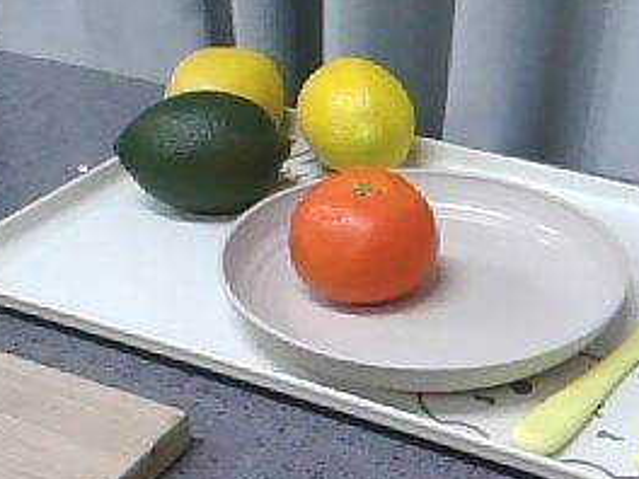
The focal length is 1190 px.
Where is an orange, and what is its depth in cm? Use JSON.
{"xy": [361, 231], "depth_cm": 54.8}
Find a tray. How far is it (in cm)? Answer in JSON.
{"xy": [93, 257], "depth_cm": 61.3}
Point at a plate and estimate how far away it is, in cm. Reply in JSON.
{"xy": [528, 281], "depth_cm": 61.2}
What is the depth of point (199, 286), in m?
0.592
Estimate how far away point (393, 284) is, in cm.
56.0
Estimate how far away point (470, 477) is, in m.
0.482
